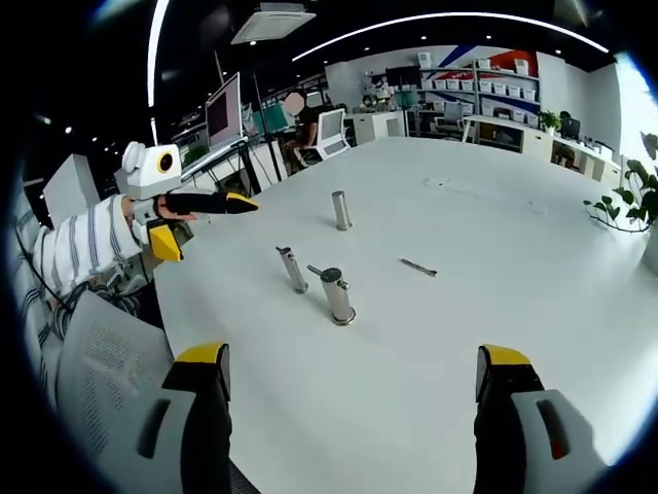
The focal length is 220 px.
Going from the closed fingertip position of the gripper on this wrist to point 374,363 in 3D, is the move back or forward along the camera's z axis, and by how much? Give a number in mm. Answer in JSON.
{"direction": "forward", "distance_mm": 54}

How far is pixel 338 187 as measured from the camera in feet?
1.715

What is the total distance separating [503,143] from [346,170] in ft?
15.727

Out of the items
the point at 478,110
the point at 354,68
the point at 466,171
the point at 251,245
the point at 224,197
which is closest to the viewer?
the point at 224,197

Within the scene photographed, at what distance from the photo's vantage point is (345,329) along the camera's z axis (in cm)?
21.5

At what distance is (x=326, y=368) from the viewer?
0.601 feet

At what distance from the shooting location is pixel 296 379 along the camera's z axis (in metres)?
0.178

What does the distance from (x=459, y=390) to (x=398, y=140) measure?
3.386 feet

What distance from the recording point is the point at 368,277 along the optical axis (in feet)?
0.882

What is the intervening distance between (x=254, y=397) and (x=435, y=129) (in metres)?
5.417

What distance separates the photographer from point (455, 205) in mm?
369

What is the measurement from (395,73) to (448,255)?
4.182m

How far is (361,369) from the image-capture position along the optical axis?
17.7cm

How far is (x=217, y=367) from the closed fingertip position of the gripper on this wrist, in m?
0.084

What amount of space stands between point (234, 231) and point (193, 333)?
27.2 cm

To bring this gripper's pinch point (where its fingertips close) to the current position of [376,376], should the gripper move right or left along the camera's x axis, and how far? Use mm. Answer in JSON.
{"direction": "right", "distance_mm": 26}

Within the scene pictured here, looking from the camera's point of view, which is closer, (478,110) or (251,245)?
(251,245)

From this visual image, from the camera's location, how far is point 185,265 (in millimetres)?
384

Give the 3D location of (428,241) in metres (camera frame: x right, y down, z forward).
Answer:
(0.125, -0.015, 0.301)

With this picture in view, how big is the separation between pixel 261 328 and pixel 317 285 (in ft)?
0.292

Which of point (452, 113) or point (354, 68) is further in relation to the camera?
point (354, 68)

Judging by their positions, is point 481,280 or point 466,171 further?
point 466,171

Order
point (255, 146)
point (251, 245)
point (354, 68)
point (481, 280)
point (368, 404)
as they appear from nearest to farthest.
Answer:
point (368, 404), point (481, 280), point (251, 245), point (255, 146), point (354, 68)

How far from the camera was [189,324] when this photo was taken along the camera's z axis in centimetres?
25.0

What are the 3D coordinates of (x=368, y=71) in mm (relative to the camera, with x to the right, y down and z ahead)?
(670, -4633, 4157)

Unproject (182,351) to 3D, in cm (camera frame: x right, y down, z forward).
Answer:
(-21.6, 13.4, 21.2)

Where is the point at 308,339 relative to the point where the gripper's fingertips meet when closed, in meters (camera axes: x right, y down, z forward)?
(-0.039, 0.029, 0.087)
